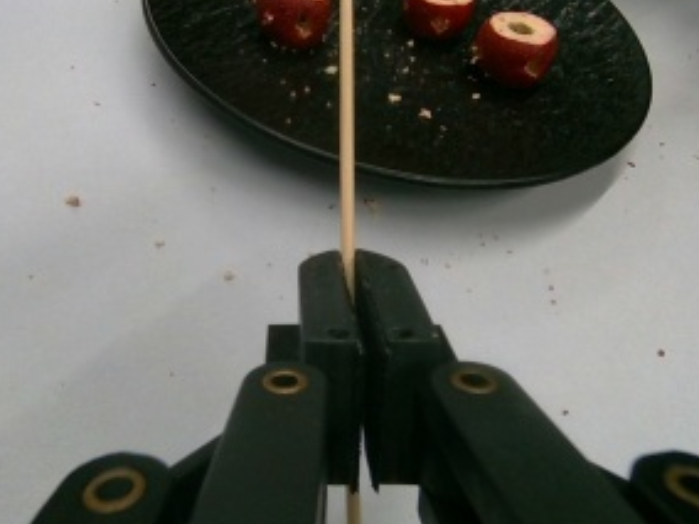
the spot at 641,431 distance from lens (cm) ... 15.6
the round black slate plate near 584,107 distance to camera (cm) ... 21.7
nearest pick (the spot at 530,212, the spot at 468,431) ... spot at 468,431
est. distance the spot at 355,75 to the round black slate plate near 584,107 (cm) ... 8.9
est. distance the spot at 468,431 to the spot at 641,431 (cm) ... 11.8
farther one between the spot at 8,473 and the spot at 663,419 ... spot at 663,419
